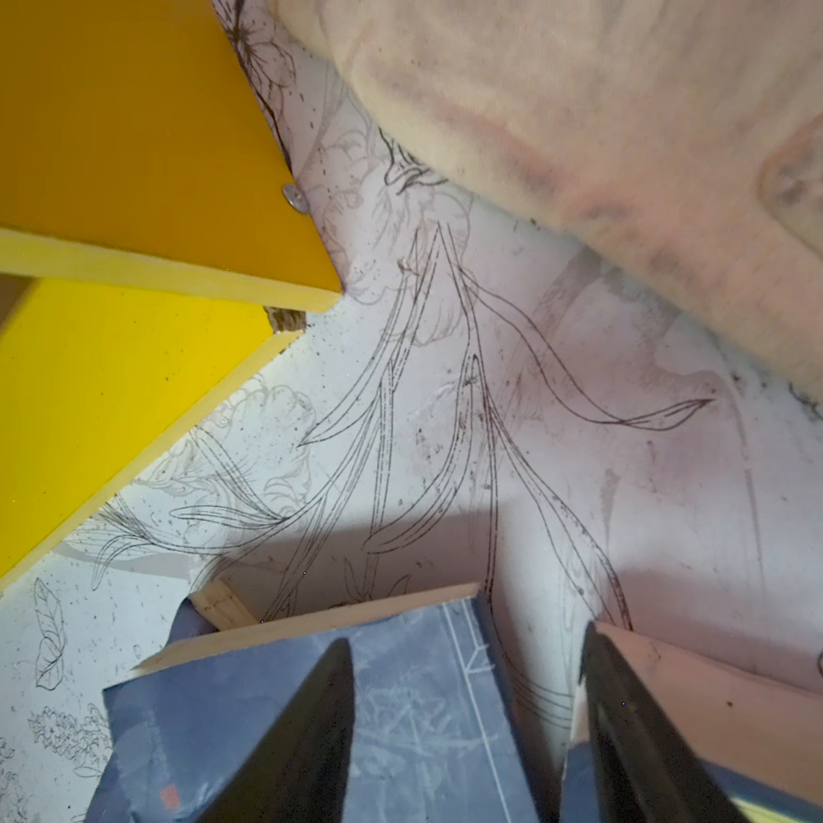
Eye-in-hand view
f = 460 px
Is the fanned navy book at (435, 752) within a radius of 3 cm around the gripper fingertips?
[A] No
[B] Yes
A
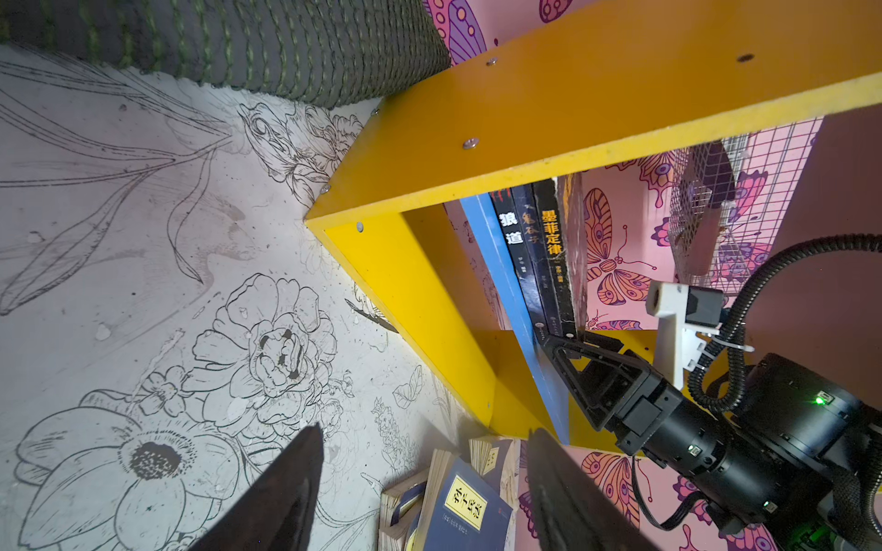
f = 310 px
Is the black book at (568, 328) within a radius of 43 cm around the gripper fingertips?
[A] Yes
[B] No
A
